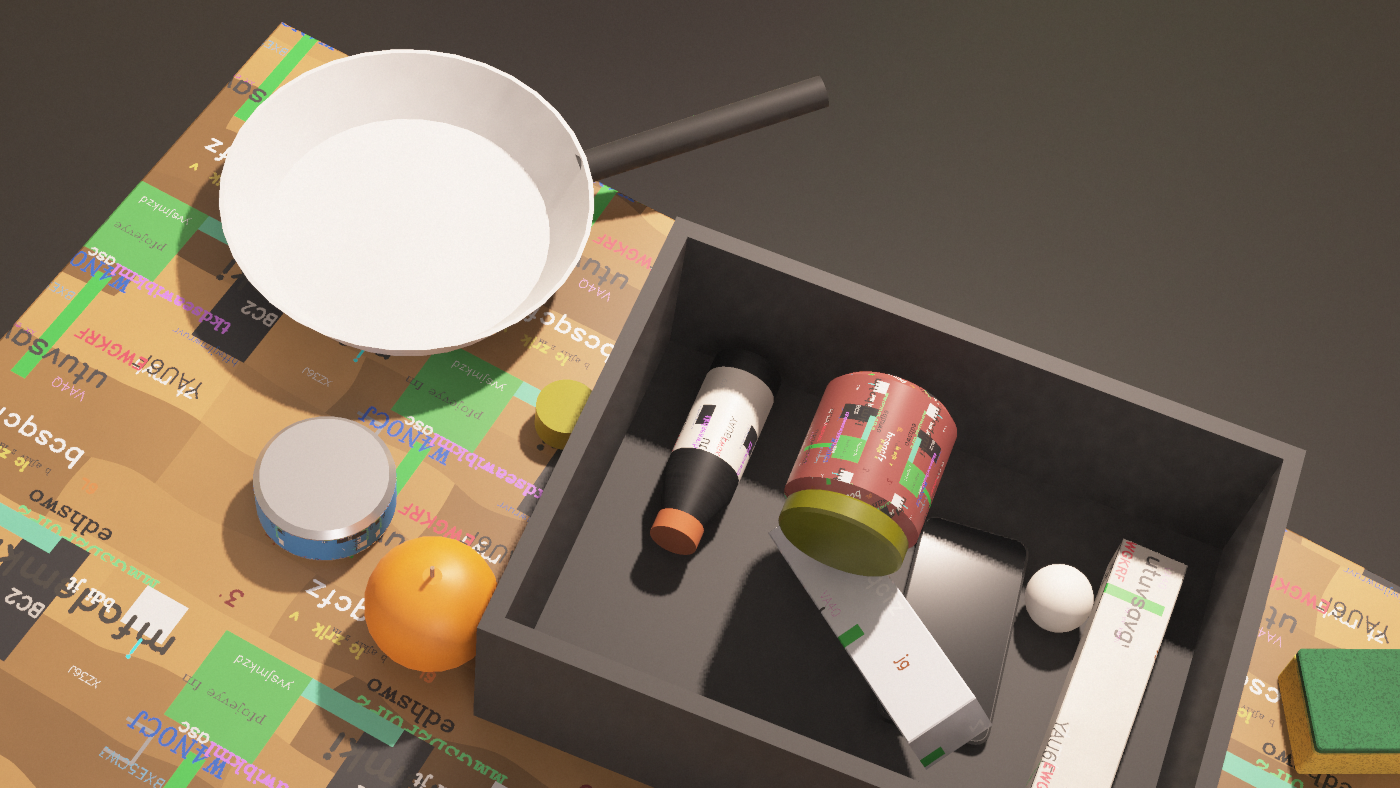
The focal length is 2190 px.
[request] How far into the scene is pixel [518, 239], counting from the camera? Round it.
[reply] The estimated depth of pixel [518, 239] from the camera is 1.5 meters.
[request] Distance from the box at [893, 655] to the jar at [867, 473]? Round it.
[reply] The distance separating the jar at [867, 473] and the box at [893, 655] is roughly 0.1 meters.
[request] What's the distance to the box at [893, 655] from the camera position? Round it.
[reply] The box at [893, 655] appears at a camera distance of 1.2 meters.
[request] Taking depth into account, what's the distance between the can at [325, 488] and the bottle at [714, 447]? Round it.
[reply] The distance from the can at [325, 488] to the bottle at [714, 447] is 0.2 meters.
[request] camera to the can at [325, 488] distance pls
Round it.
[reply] The estimated depth of the can at [325, 488] from the camera is 1.3 meters.
